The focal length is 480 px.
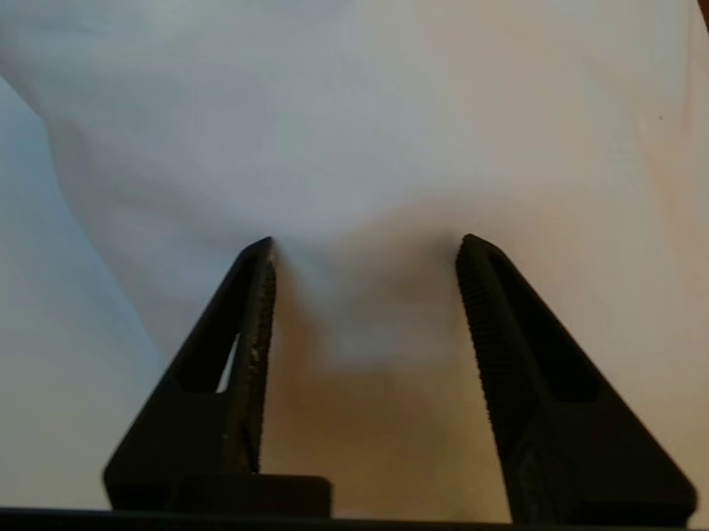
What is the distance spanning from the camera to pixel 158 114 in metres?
0.127

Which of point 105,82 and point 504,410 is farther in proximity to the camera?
point 105,82

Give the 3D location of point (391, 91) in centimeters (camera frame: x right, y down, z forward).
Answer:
(0.9, -4.5, 12.6)

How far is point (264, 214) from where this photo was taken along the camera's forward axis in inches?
5.10

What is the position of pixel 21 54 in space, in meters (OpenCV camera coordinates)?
(-0.095, -0.061, 0.131)

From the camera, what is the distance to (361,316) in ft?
0.459

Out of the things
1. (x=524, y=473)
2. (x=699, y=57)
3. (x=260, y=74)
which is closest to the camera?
(x=524, y=473)

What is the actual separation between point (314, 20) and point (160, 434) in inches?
4.08

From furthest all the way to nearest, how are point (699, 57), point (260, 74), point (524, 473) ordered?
point (699, 57) → point (260, 74) → point (524, 473)

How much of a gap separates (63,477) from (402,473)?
11.6 cm

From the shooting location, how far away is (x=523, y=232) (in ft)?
0.461

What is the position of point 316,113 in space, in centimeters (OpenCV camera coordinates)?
(-1.0, -3.9, 12.5)

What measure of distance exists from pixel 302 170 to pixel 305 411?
7.4 centimetres

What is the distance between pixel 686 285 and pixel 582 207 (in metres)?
0.052

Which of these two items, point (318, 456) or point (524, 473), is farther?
point (318, 456)

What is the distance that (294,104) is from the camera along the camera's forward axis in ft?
0.408

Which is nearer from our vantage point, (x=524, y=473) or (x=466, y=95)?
(x=524, y=473)

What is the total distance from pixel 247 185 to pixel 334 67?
0.038 metres

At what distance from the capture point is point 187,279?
14.4 centimetres

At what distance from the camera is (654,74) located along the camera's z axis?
165mm

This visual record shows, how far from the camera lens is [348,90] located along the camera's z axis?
124 mm

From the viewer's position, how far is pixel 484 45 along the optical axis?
0.435ft

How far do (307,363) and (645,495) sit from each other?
93 millimetres
